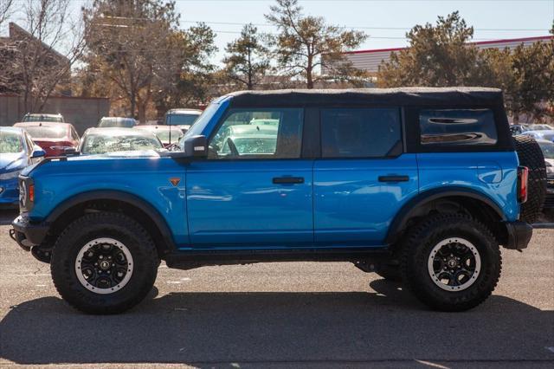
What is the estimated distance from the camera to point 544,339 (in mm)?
6156

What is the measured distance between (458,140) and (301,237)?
5.34 ft

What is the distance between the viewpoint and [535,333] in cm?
633

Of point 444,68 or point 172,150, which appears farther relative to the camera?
point 444,68

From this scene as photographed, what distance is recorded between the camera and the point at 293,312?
22.8 feet

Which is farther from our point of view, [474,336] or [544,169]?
[544,169]

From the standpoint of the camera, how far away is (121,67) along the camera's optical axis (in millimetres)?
54688

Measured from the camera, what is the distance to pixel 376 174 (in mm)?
6871

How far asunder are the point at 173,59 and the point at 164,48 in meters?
1.15

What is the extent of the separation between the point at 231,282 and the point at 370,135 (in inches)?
90.0

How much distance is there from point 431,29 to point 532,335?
50.1m

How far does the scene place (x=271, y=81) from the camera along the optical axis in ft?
173

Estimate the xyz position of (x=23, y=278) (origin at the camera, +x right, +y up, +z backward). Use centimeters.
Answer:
(-258, -96, -820)

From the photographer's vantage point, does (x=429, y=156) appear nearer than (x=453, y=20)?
Yes

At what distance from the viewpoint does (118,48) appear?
49.8m

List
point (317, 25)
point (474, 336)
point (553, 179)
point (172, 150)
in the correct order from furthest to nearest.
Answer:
1. point (317, 25)
2. point (553, 179)
3. point (172, 150)
4. point (474, 336)

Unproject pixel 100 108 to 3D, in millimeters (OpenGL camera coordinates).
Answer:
(-10115, 4349, -46219)

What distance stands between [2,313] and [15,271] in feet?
6.47

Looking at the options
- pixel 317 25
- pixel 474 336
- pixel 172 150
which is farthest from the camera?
pixel 317 25

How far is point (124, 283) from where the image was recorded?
671 centimetres

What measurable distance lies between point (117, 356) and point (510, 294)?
402cm

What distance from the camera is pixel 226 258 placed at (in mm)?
6832

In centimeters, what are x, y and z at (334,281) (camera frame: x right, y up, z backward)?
(60, -100, -834)
